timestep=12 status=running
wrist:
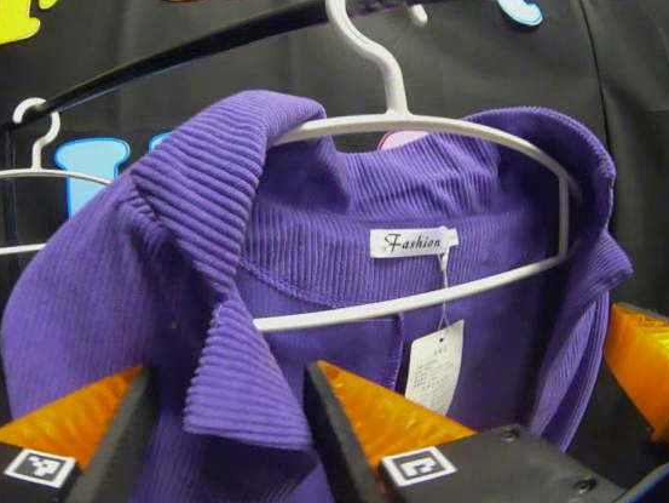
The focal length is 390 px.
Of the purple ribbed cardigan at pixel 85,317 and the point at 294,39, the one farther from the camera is the point at 294,39.
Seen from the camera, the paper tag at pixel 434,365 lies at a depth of 223 millimetres.
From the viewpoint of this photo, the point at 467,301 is 226 millimetres away.
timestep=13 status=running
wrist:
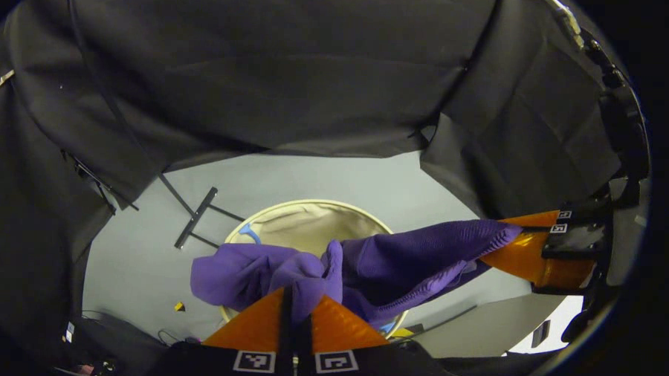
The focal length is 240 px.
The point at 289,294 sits 127 millimetres from the camera.
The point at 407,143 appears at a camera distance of 1127 millimetres.
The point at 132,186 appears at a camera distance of 791 millimetres.
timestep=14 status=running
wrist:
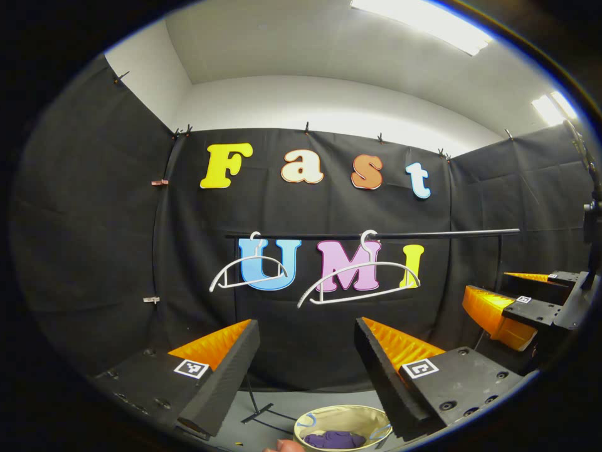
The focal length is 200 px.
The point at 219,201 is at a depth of 1000 millimetres.
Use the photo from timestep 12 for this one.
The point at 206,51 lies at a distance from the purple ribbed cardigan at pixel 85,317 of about 196 millimetres.
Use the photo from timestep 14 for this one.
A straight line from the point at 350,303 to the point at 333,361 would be 447 millimetres long.
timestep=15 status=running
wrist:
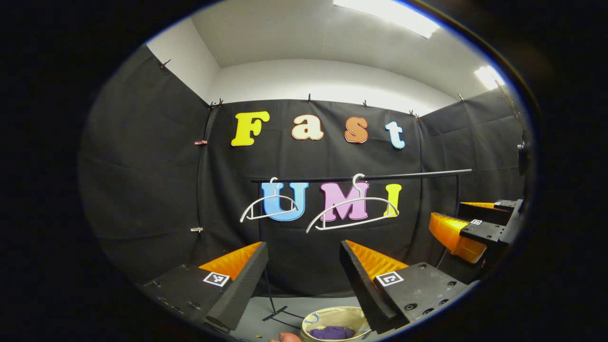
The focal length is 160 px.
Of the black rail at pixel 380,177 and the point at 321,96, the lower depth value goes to the black rail at pixel 380,177.
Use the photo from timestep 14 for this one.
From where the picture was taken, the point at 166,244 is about 917 millimetres away.
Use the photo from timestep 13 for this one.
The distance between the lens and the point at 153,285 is 673 millimetres.
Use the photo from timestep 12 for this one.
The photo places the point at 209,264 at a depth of 110 millimetres.
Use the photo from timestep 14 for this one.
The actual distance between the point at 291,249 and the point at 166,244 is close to 698 millimetres.
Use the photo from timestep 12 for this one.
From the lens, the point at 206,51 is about 206 millimetres away.
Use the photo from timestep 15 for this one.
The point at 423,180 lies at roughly 1014 millimetres from the camera.
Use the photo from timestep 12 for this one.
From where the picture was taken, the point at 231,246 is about 112 millimetres away.
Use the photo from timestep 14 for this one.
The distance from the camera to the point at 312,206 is 1056 millimetres.
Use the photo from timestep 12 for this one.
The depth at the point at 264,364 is 118 millimetres.
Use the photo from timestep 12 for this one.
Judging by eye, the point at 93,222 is 123 millimetres from the camera.
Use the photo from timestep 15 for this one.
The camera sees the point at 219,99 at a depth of 1064 millimetres.
